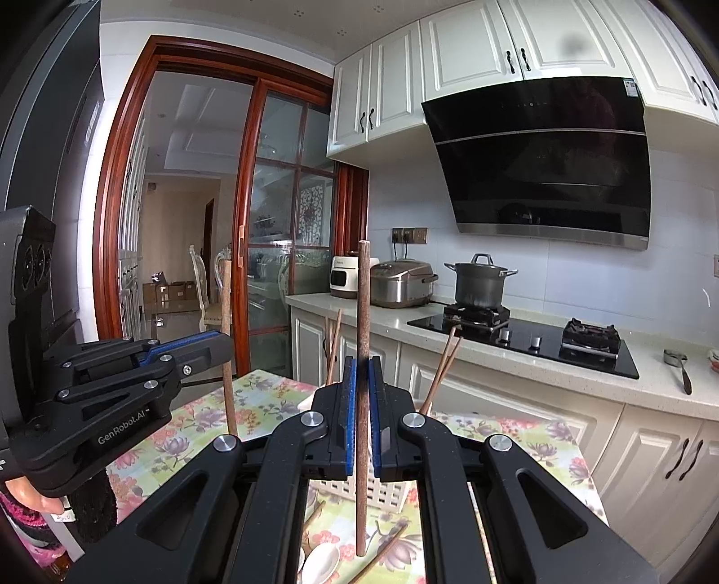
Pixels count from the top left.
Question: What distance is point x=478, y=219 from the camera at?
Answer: Measured from the camera, point x=478, y=219 is 1139 millimeters away.

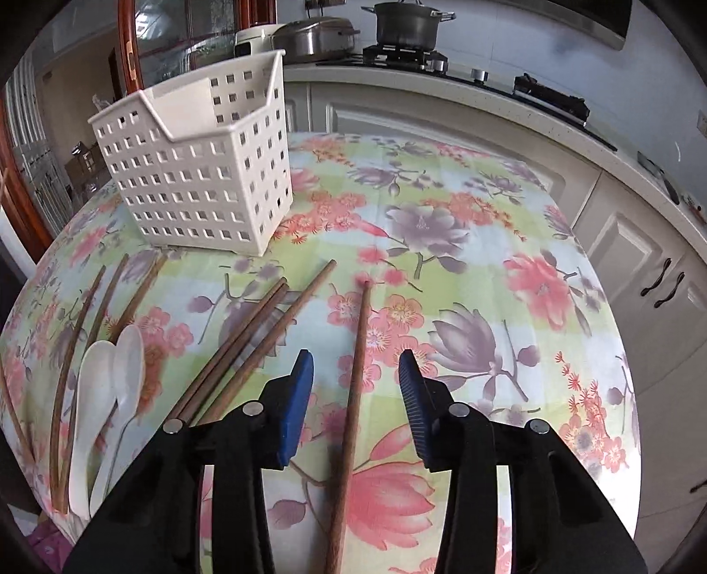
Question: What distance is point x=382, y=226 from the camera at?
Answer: Measured from the camera, point x=382, y=226 is 234 millimeters away.

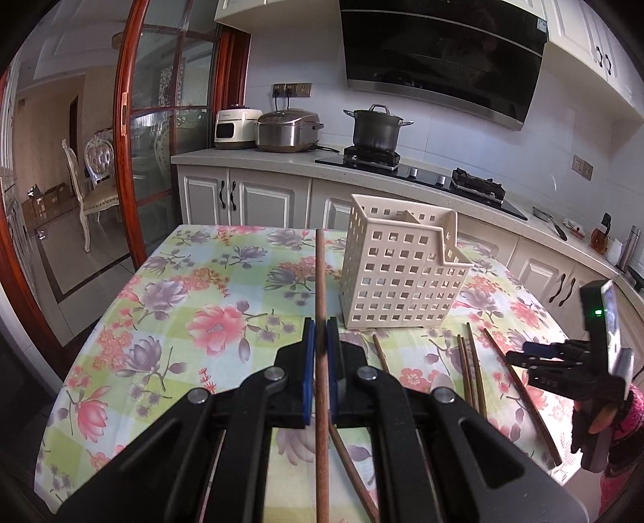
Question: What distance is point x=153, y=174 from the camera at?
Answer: Measured from the camera, point x=153, y=174 is 1103 millimeters away.

